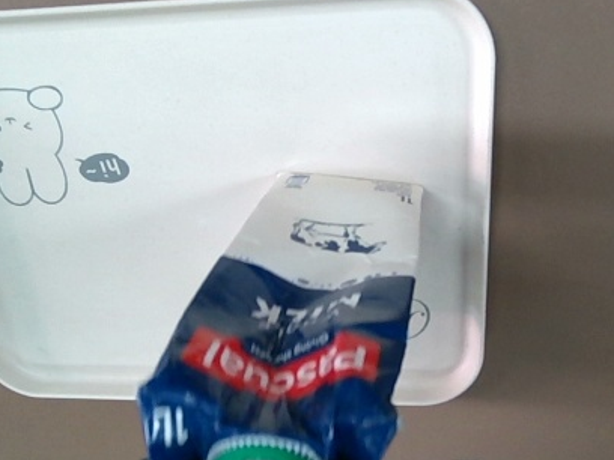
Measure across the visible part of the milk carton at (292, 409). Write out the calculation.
True span ≈ 5.4 cm
Endpoints: (139, 393), (396, 420)
Apparent span = √((396 − 139)² + (420 − 393)²) = 258 px
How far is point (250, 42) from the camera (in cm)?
28.0
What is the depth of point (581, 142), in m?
0.28
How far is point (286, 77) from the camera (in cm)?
28.5
